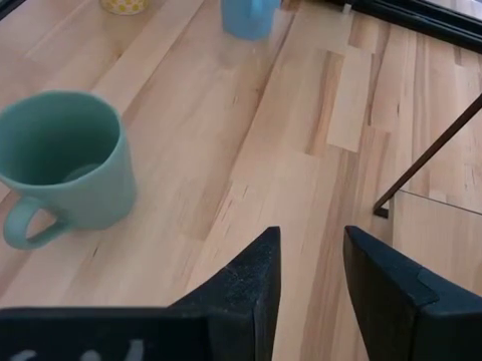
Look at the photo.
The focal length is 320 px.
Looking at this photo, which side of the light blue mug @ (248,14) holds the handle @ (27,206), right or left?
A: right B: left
B
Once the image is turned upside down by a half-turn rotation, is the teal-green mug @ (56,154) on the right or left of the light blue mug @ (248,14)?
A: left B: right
B
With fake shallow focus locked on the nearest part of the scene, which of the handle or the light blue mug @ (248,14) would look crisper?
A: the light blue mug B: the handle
B
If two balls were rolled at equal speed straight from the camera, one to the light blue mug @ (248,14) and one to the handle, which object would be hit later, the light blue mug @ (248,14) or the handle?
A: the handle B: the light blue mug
B
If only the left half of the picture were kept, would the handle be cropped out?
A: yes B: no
B
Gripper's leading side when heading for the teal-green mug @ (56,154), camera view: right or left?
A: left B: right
A
